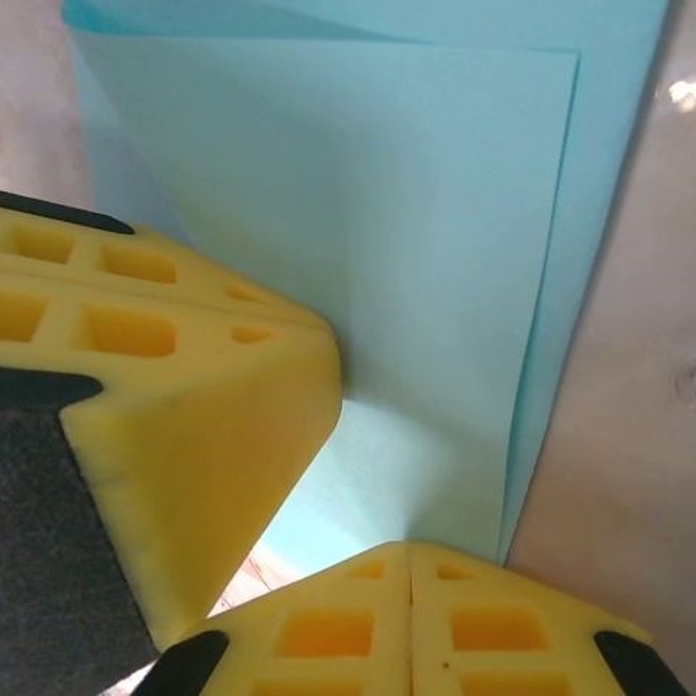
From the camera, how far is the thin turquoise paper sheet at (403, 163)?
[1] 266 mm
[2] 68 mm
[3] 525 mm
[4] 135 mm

[2] 68 mm

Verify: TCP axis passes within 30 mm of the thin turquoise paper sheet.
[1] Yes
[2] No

[2] No

